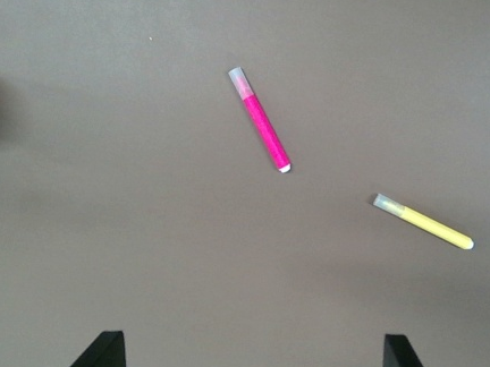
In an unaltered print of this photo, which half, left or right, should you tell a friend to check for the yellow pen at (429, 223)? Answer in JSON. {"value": "right"}
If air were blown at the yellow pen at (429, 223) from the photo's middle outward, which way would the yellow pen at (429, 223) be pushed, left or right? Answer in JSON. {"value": "right"}
